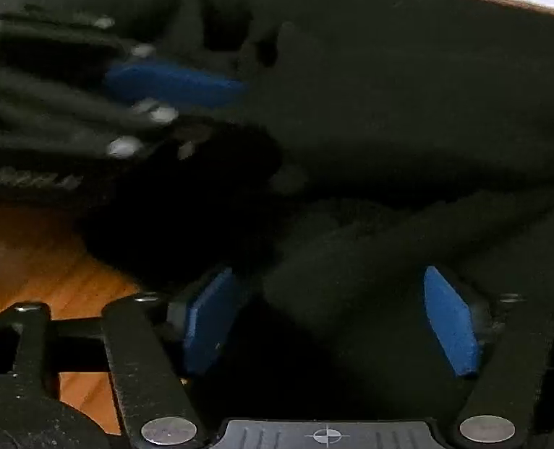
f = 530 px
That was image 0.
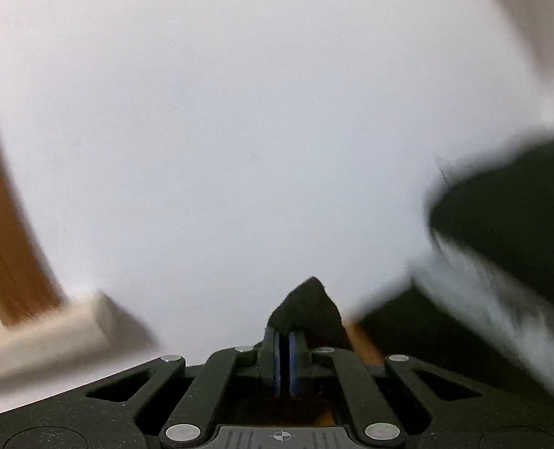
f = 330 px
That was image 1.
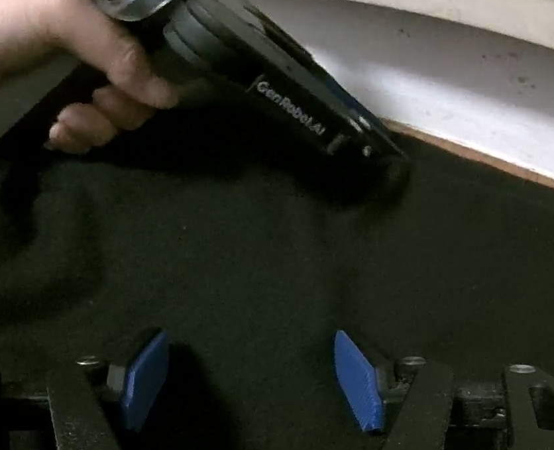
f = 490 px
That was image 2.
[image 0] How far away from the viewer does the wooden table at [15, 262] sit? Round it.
9 in
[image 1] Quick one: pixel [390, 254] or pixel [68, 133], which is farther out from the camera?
Pixel [390, 254]
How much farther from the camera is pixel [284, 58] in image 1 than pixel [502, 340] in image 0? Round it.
6 in
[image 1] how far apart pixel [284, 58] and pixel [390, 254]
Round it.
8 in
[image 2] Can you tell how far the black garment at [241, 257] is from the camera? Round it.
7 in
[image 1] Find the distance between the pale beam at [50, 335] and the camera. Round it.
8 in
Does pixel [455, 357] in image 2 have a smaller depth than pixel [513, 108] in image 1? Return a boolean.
True
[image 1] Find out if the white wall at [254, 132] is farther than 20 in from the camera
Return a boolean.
False
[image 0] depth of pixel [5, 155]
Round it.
5 in
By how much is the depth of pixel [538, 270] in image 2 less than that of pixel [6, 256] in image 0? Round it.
2 in
